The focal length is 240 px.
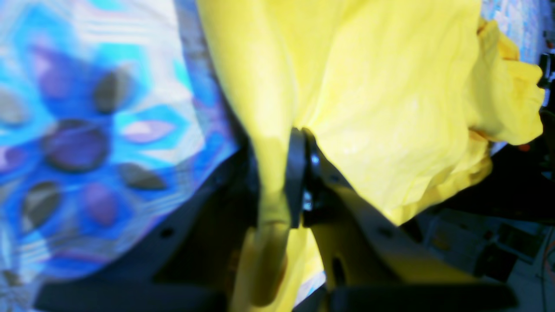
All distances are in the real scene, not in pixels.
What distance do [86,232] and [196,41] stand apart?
0.079 m

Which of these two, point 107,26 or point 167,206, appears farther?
point 167,206

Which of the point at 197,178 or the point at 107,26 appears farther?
the point at 197,178

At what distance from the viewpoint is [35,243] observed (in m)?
0.075

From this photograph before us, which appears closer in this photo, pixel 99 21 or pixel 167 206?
pixel 99 21

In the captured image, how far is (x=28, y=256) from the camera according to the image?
7.6cm

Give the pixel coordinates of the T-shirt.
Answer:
(390, 108)

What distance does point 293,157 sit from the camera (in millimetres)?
97

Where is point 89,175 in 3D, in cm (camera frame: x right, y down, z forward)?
(-6.5, 0.6, 7.8)

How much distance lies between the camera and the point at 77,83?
69 mm

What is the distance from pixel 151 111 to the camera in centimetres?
8.4

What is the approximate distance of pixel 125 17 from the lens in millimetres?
71

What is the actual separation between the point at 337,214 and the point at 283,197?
0.027m

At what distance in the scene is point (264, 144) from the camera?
0.093 metres

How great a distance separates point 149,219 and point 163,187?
1.4 cm

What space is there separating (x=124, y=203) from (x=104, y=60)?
49mm

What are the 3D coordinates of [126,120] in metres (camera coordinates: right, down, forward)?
(-0.053, -0.013, 0.080)

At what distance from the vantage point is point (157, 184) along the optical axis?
9.2 centimetres
